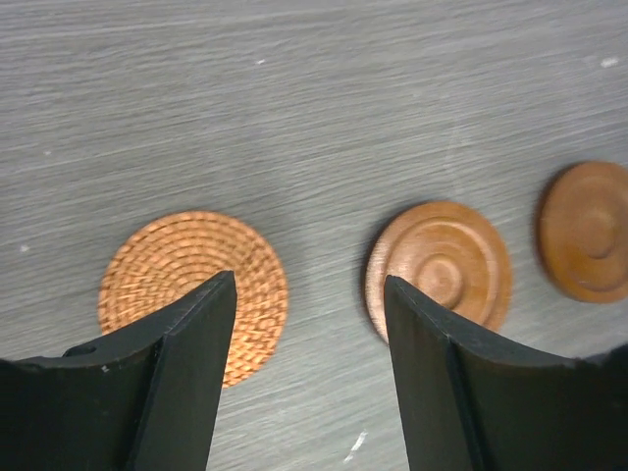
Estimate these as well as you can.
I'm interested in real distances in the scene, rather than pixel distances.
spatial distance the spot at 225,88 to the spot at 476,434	22.6 centimeters.
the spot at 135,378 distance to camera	6.7 centimeters.
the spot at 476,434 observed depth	6.8 centimeters.
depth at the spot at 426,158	26.8 centimeters.
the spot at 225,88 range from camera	23.6 centimeters.
